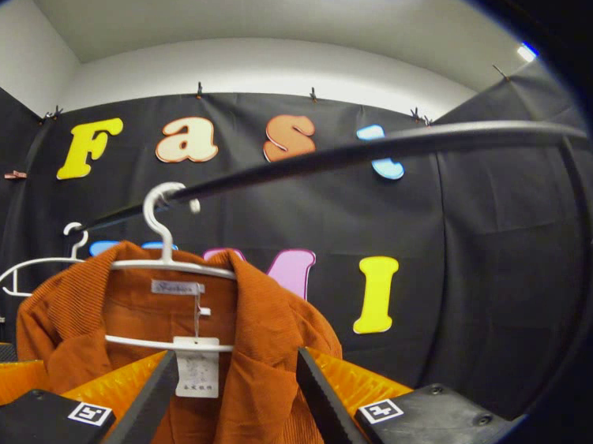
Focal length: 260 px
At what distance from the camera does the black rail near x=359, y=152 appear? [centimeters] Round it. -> 16 cm
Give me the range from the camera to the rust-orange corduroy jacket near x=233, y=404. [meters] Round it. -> 0.19 m
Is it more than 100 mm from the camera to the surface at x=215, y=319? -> yes
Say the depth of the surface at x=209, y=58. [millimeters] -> 1373 mm
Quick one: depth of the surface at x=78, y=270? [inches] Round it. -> 7 in
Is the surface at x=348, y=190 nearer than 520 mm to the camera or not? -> no
